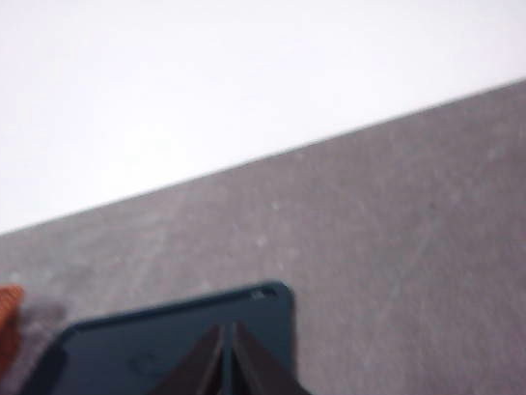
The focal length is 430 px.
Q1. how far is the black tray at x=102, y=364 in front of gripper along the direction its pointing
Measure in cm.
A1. 23.9

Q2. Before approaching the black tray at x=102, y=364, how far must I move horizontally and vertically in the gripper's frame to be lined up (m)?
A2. left 0.117, then down 0.198

